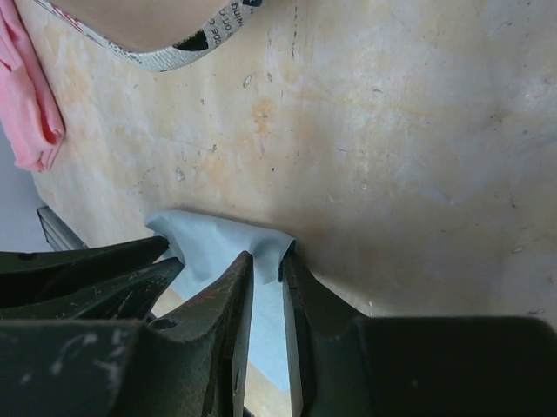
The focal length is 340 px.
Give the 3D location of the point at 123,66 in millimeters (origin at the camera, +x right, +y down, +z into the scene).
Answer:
(-96, -90, 209)

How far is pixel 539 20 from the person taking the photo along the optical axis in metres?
0.07

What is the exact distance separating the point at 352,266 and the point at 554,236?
6.3 cm

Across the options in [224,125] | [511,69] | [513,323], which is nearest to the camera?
[513,323]

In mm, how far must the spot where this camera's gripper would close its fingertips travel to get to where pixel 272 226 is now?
14

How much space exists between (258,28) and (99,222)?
0.31 m

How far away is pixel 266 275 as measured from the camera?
0.16 meters

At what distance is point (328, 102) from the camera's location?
0.11 m

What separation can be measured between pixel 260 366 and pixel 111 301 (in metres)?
0.10

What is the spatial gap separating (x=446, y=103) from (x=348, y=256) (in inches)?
2.48

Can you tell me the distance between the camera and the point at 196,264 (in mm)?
209

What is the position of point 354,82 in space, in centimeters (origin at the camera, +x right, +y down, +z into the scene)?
(2.3, -3.9, 10.4)

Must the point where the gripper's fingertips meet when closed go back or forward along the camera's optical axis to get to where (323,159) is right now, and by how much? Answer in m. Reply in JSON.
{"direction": "back", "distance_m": 0.027}

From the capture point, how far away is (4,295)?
0.18 m

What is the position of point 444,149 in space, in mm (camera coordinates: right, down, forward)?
(45, -17, 91)

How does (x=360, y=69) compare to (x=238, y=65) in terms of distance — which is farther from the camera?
(x=238, y=65)

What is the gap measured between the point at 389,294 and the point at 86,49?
259 mm

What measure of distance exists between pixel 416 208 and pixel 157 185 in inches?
6.91

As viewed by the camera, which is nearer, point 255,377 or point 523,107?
point 523,107

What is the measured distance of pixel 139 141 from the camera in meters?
0.23

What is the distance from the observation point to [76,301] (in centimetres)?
18.1

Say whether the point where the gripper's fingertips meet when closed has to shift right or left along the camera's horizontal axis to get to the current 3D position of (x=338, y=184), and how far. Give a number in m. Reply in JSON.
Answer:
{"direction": "right", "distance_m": 0.025}

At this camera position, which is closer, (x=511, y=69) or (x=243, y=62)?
(x=511, y=69)

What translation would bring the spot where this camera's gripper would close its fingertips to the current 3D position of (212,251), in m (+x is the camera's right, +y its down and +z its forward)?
(-0.033, 0.002, 0.041)

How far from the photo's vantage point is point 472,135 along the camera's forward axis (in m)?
0.09

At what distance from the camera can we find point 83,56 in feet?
0.82

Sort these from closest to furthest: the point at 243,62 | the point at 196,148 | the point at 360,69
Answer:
the point at 360,69, the point at 243,62, the point at 196,148
